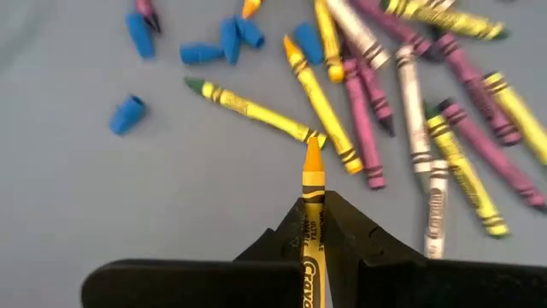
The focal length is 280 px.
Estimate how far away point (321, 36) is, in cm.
17.1
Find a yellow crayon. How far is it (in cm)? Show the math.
Position in the image: (344, 148)
Endpoints: (284, 38), (357, 171)
Size in the image = √((357 - 284)² + (171 - 38)²) = 152 px
Real size ≈ 9.1 cm
Distance from the camera = focal length · real size / size in the image = 280 · 9.1 / 152 = 16.8 cm
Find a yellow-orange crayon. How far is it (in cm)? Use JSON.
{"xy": [318, 279], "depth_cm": 9.1}
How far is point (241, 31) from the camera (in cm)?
16.7
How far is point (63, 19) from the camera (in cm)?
17.0
